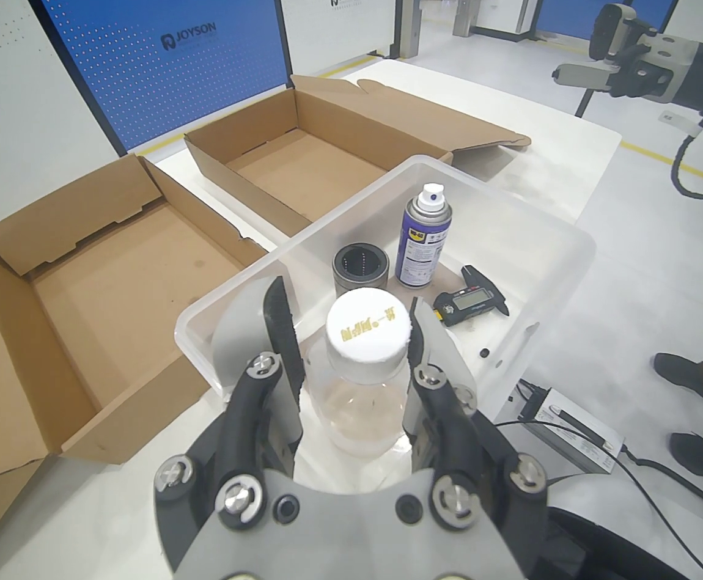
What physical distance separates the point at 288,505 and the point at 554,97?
11.159 feet

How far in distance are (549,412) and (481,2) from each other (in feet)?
15.058

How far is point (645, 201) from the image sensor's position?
159.1 cm

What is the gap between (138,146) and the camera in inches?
78.29

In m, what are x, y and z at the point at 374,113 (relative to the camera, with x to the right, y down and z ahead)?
(0.035, -0.271, 0.456)

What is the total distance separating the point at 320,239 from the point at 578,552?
30.57 inches

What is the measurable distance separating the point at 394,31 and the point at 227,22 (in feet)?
6.426

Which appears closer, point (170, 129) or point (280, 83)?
point (170, 129)

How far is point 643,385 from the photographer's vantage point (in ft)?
3.131

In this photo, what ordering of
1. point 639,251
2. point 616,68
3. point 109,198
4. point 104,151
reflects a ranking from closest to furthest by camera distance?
point 616,68, point 109,198, point 639,251, point 104,151

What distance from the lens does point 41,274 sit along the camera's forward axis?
0.348m

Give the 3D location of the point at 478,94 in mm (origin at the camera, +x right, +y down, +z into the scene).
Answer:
(285, -438, 656)

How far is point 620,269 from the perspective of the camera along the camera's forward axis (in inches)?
50.45

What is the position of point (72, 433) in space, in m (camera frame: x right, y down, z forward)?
(-0.215, 0.110, 0.204)

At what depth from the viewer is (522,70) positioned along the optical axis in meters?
2.831

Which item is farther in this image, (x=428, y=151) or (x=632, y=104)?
(x=632, y=104)

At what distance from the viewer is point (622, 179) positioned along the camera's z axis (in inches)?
67.19

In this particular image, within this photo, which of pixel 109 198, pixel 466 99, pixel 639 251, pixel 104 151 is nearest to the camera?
pixel 109 198

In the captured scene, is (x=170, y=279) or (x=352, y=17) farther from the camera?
(x=352, y=17)

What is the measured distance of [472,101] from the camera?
2.084 feet

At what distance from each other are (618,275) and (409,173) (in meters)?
1.469

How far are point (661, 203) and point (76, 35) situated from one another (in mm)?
3400

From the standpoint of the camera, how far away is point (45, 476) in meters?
0.219
